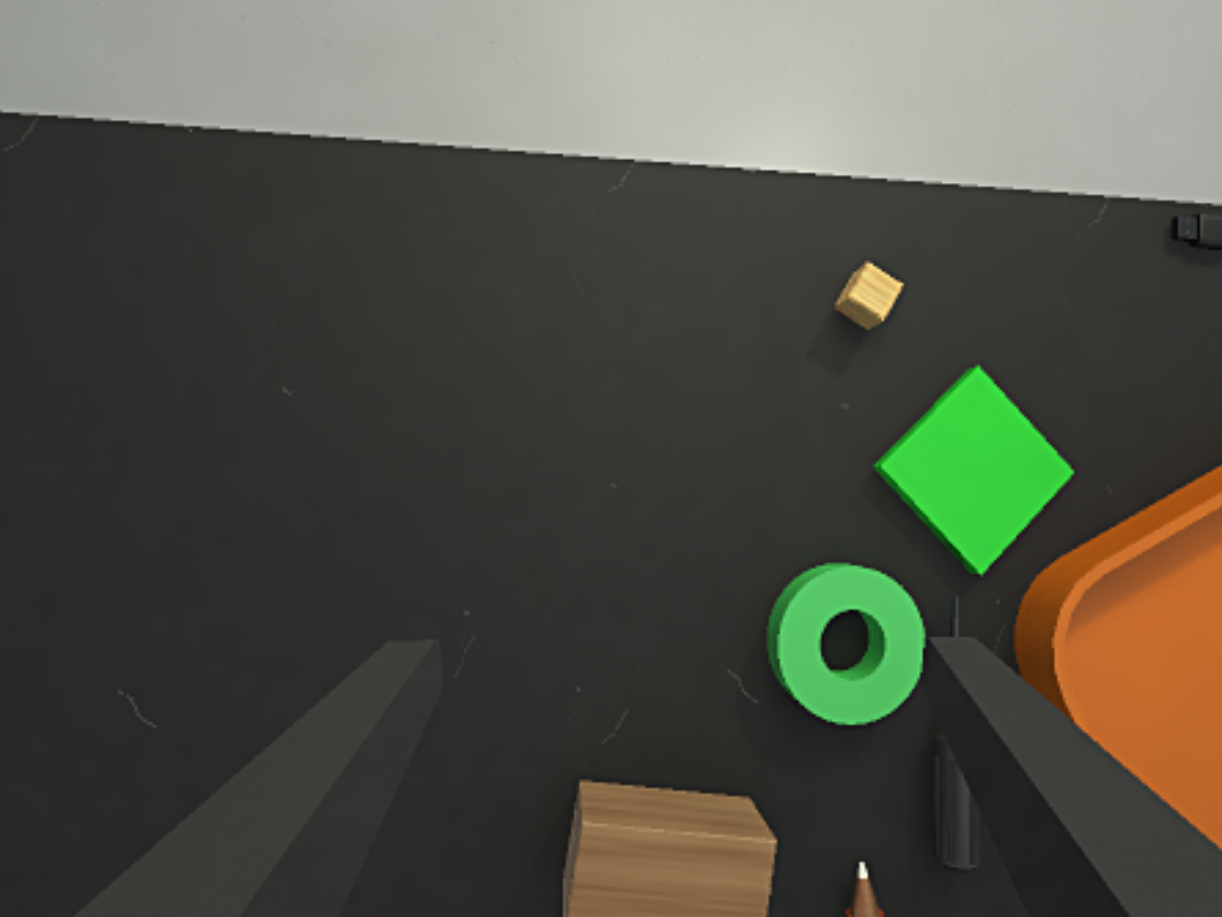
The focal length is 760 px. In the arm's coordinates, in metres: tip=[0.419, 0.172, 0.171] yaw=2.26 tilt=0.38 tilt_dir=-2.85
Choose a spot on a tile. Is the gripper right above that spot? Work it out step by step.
Tile: pixel (973, 470)
Spot straight below the gripper: (599, 554)
Offset right in the image ≈ 0.183 m
Offset up in the image ≈ 0.040 m
Image right, in the arm's axes = (cos(yaw), sin(yaw)) = (cos(2.26), sin(2.26)) = (-0.636, 0.772)
Image up, in the arm's axes = (-sin(yaw), cos(yaw)) = (-0.772, -0.636)
Move = offset right × image right + offset up × image up = 0.183 × (-0.636, 0.772) + 0.040 × (-0.772, -0.636) = (-0.147, 0.116) m
Goal = tip + move = (0.419, 0.172) + (-0.147, 0.116) = (0.272, 0.288) m
Length of the move = √((-0.147)² + 0.116²) = 0.187 m
Lined up (within 0.02 m)? 0.187 ≥ 0.02, so no
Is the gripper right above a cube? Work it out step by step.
Cube: pixel (869, 295)
Spot straight below the gripper: (599, 554)
Offset right in the image ≈ 0.126 m
Offset up in the image ≈ 0.123 m
Image right, in the arm's axes = (cos(yaw), sin(yaw)) = (cos(2.26), sin(2.26)) = (-0.636, 0.772)
Image up, in the arm's axes = (-sin(yaw), cos(yaw)) = (-0.772, -0.636)
Move = offset right × image right + offset up × image up = 0.126 × (-0.636, 0.772) + 0.123 × (-0.772, -0.636) = (-0.175, 0.019) m
Goal = tip + move = (0.419, 0.172) + (-0.175, 0.019) = (0.244, 0.191) m
Length of the move = √((-0.175)² + 0.019²) = 0.176 m
Lined up (within 0.02 m)? 0.176 ≥ 0.02, so no
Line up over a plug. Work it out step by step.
Plug: pixel (1206, 231)
Spot straight below the gripper: (599, 554)
Offset right in the image ≈ 0.325 m
Offset up in the image ≈ 0.170 m
Image right, in the arm's axes = (cos(yaw), sin(yaw)) = (cos(2.26), sin(2.26)) = (-0.636, 0.772)
Image up, in the arm's axes = (-sin(yaw), cos(yaw)) = (-0.772, -0.636)
Move = offset right × image right + offset up × image up = 0.325 × (-0.636, 0.772) + 0.170 × (-0.772, -0.636) = (-0.338, 0.143) m
Goal = tip + move = (0.419, 0.172) + (-0.338, 0.143) = (0.081, 0.315) m
Length of the move = √((-0.338)² + 0.143²) = 0.367 m
Already lined up (within 0.02 m)? 0.367 ≥ 0.02, so no
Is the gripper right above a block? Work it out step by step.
Block: pixel (668, 868)
Spot straight below the gripper: (599, 554)
Offset right in the image ≈ 0.025 m
Offset up in the image ≈ -0.120 m
Image right, in the arm's axes = (cos(yaw), sin(yaw)) = (cos(2.26), sin(2.26)) = (-0.636, 0.772)
Image up, in the arm's axes = (-sin(yaw), cos(yaw)) = (-0.772, -0.636)
Move = offset right × image right + offset up × image up = 0.025 × (-0.636, 0.772) + (-0.120) × (-0.772, -0.636) = (0.077, 0.096) m
Goal = tip + move = (0.419, 0.172) + (0.077, 0.096) = (0.496, 0.268) m
Length of the move = √(0.077² + 0.096²) = 0.123 m
Lined up (within 0.02 m)? 0.123 ≥ 0.02, so no
